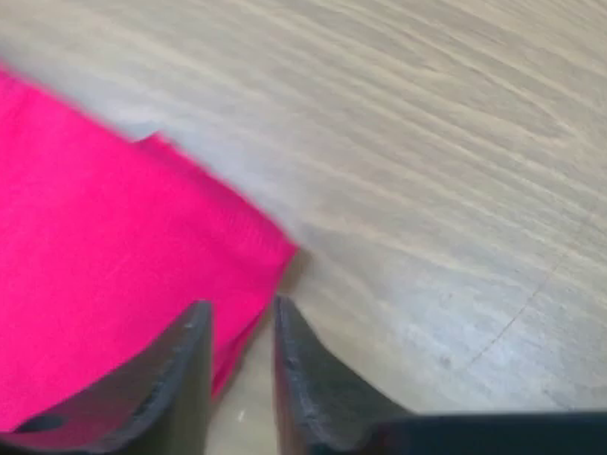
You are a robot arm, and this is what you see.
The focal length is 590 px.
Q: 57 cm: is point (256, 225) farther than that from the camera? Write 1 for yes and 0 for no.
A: 0
